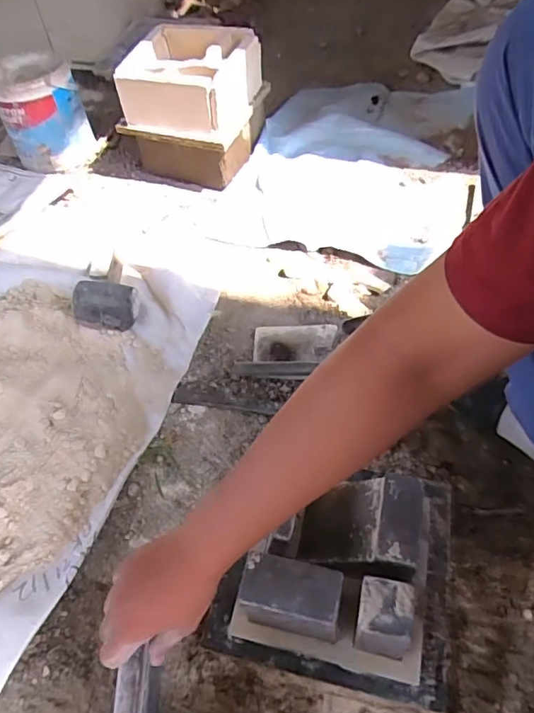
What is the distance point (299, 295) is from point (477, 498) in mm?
424

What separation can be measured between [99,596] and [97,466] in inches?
6.44

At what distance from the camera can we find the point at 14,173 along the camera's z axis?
111.7cm

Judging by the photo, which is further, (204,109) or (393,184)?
(393,184)

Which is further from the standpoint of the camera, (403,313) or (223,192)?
(223,192)

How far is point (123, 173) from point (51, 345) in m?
0.48

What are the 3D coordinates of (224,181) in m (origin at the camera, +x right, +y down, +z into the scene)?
(-0.087, -0.356, 1.065)

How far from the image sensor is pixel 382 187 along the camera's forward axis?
3.374 ft

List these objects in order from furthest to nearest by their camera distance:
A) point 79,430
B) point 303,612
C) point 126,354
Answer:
point 126,354 > point 79,430 > point 303,612

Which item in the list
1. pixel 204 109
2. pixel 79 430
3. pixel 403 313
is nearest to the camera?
pixel 403 313

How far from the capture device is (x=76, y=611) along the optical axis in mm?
593

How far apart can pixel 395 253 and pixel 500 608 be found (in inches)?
22.76

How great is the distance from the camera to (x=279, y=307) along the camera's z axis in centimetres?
87.5

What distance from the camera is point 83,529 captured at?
64.1 centimetres

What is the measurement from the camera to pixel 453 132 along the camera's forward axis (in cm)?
114.4

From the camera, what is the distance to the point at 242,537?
431mm

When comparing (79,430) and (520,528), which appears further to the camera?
(79,430)

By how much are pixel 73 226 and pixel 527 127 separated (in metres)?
0.84

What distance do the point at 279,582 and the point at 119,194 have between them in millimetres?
866

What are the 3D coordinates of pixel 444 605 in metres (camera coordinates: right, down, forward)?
(0.196, 0.275, 0.566)

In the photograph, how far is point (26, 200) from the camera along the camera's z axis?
104.9cm

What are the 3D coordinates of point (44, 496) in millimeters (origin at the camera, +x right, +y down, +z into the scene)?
(-291, 183, 666)

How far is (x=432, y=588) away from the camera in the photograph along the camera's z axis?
568 millimetres
